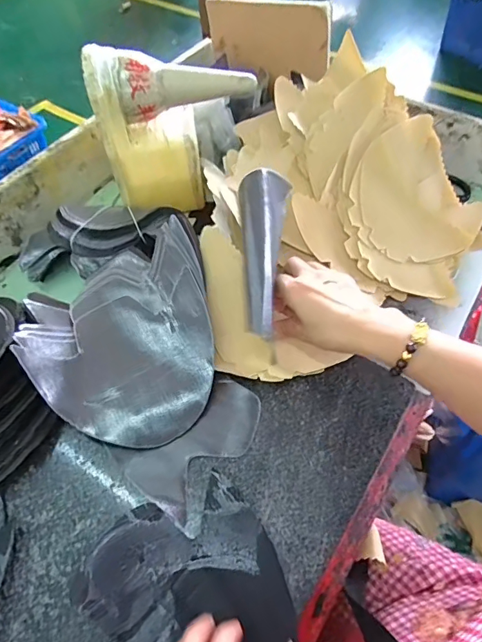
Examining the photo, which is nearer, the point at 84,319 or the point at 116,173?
the point at 84,319

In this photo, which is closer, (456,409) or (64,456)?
(456,409)

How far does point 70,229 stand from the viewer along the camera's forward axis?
555 mm

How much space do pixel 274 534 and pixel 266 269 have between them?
232mm

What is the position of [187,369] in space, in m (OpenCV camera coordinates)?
(-0.052, 0.047, 0.436)

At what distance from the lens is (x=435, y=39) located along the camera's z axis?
7.560ft

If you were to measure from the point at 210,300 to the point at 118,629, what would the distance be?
300mm

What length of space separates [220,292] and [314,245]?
115 mm

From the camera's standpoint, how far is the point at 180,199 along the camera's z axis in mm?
603

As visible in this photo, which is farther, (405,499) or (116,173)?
(405,499)

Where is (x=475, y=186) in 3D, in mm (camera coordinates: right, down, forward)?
(336, -192, 632)

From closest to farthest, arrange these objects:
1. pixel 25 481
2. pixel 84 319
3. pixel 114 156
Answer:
pixel 25 481
pixel 84 319
pixel 114 156

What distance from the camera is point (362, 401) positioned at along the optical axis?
425mm

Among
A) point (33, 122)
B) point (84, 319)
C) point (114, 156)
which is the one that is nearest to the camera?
point (84, 319)

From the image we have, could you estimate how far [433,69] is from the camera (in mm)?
2379

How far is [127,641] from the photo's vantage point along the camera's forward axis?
13.01 inches

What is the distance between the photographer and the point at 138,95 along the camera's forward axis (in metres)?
0.501

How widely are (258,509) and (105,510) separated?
13.4 centimetres

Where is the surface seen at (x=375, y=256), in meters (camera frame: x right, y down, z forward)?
(0.148, -0.071, 0.488)

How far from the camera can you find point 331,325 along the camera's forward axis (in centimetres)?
39.0

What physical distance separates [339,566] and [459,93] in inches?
104.00

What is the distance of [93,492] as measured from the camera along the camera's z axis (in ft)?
1.304

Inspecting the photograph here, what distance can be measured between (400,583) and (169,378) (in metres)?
0.305
